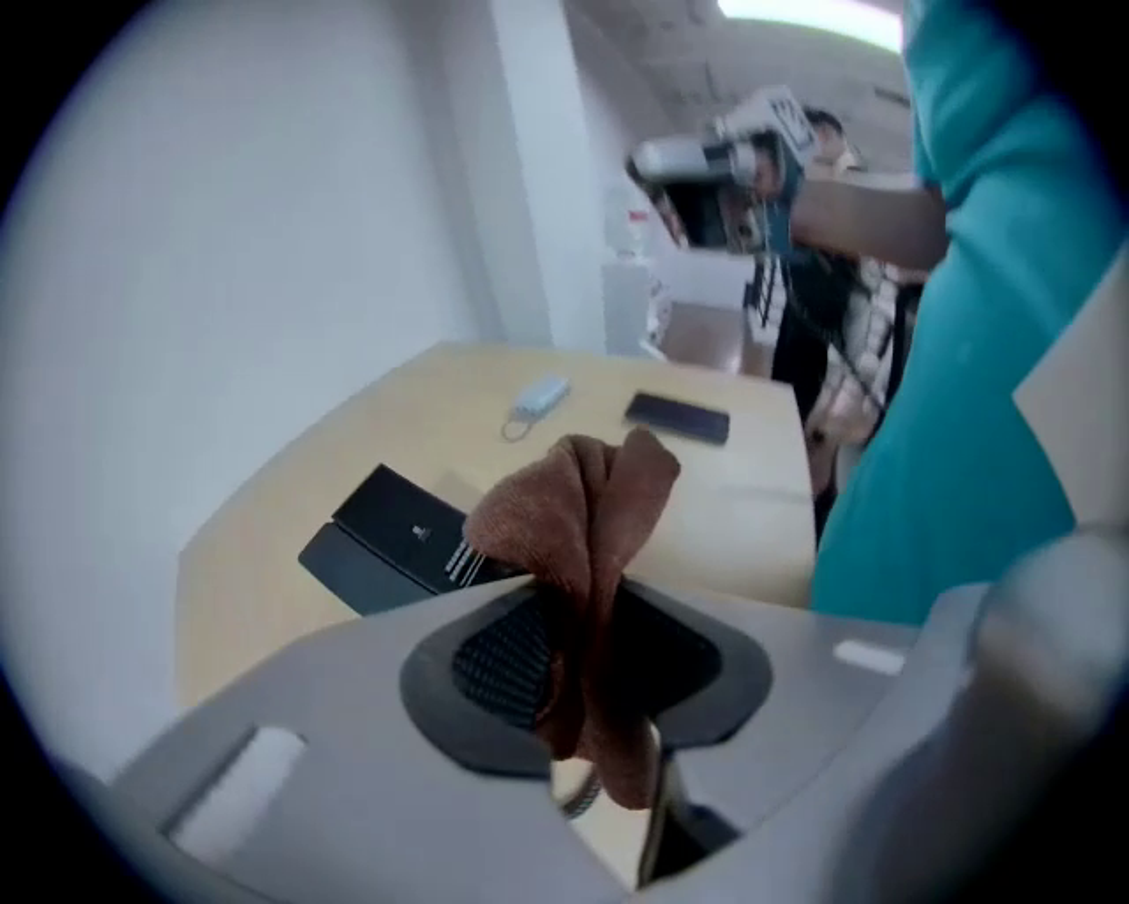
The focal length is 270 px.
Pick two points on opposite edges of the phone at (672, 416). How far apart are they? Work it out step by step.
Physical size ~ 14.0 cm
Edge pixels: (630, 406), (730, 431)
Apparent size = sqrt((730 - 630)**2 + (431 - 406)**2) = 103 px
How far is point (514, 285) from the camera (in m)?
0.90
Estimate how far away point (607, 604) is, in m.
0.10
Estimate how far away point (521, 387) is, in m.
0.50
